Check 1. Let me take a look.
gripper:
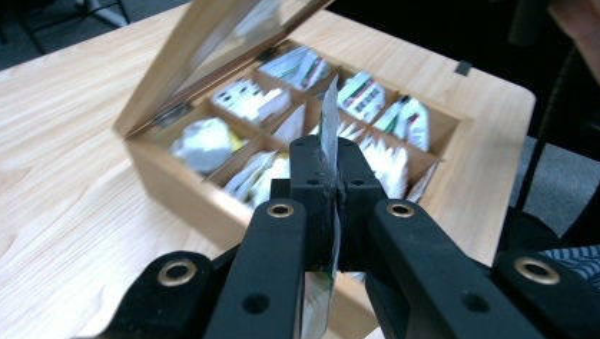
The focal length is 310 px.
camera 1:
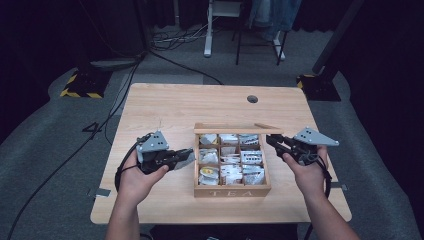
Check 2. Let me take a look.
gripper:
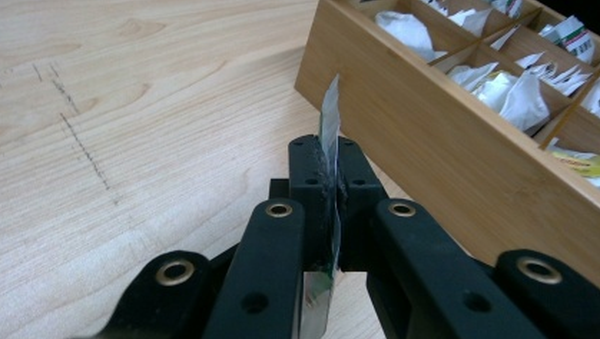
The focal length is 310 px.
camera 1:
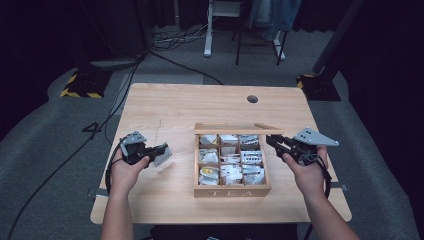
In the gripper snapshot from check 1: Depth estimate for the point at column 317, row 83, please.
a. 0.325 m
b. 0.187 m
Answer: a. 0.325 m
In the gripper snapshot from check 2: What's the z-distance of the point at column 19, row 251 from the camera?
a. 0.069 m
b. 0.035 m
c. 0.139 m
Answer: c. 0.139 m
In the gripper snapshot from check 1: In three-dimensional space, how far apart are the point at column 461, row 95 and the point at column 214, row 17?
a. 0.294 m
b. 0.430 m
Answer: b. 0.430 m
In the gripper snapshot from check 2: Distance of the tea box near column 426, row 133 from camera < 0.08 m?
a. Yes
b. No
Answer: b. No
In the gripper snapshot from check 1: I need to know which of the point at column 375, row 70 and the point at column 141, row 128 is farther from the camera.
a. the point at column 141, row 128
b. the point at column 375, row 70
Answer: b. the point at column 375, row 70
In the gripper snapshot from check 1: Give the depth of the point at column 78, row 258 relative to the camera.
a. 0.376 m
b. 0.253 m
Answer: b. 0.253 m
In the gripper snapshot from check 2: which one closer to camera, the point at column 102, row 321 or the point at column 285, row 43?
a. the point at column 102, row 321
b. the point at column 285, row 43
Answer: a. the point at column 102, row 321
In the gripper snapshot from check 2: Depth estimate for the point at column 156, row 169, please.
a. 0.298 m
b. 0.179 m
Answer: b. 0.179 m
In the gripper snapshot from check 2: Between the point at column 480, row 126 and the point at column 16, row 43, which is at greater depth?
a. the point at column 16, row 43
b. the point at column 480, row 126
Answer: a. the point at column 16, row 43
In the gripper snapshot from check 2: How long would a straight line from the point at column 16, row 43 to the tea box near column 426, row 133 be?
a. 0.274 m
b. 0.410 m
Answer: a. 0.274 m
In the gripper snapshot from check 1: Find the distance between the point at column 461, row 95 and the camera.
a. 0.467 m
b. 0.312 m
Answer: a. 0.467 m
